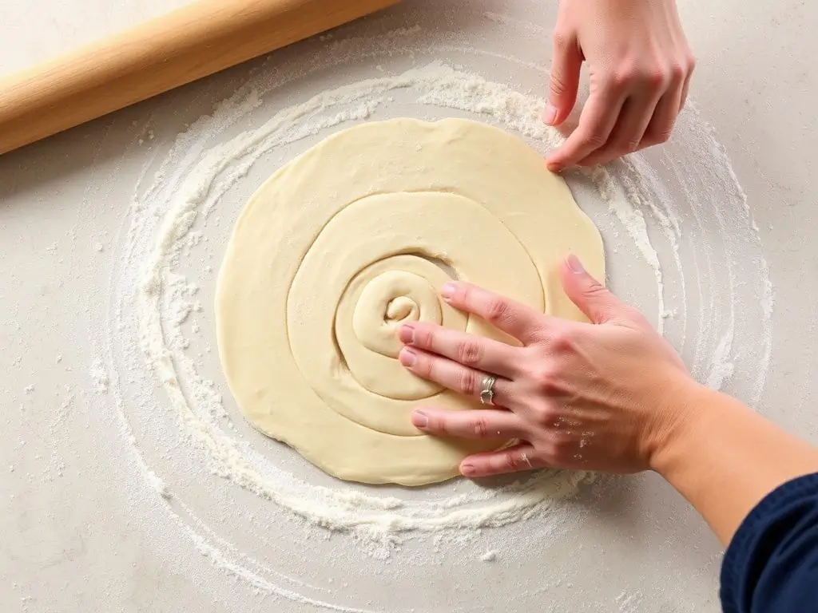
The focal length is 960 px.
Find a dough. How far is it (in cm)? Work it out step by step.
Position in the image: (379, 278)
Edges: (256, 426), (517, 138)
Size in the image = sqrt((517 - 256)**2 + (426 - 138)**2) = 389 px
Real size ~ 24.0 cm
Depth = focal length * real size / size in the image = 960 * 24.0 / 389 = 59.2 cm
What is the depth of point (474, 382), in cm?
55.9
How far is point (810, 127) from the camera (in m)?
0.644
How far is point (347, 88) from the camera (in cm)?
62.7
